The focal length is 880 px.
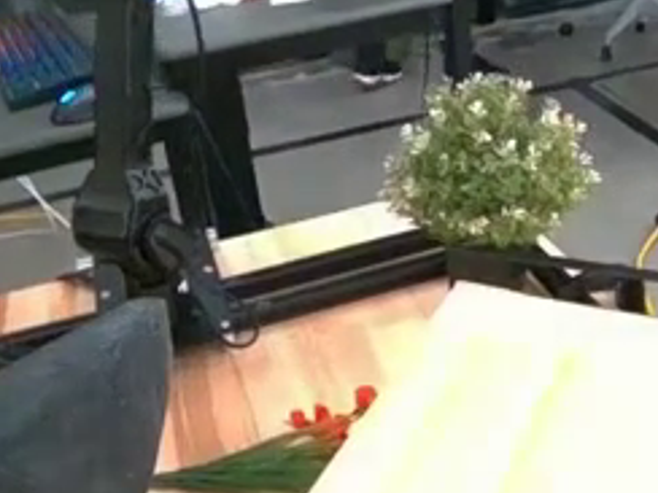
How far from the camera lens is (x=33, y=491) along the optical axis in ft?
0.253

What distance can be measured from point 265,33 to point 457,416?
2.710ft

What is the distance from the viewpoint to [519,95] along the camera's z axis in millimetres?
757

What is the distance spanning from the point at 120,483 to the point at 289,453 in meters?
0.613

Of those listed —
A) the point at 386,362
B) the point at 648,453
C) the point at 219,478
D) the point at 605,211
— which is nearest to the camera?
the point at 648,453

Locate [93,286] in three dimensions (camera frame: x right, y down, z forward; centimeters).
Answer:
(-24.4, 4.0, 93.8)

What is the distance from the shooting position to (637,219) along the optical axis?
97.08 inches

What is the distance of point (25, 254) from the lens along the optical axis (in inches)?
104.73

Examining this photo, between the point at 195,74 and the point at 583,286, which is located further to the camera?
the point at 195,74

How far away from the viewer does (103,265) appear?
2.861 ft

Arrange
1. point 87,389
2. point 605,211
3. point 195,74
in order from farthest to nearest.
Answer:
point 605,211 → point 195,74 → point 87,389

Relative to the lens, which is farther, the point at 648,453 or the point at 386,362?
the point at 386,362

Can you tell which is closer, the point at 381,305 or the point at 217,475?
the point at 217,475

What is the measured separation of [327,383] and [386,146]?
2285 mm

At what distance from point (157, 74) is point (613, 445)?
928mm

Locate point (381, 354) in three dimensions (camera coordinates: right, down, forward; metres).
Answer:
(0.050, 0.097, 0.806)

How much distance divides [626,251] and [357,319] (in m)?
1.689

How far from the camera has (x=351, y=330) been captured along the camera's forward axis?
844 mm

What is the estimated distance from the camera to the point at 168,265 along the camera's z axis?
2.674ft

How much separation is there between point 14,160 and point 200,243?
44.6 cm

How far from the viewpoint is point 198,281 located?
32.60 inches

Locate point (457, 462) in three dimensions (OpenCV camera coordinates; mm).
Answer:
(71, 117, 483)

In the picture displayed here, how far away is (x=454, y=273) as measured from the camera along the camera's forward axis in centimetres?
79.9
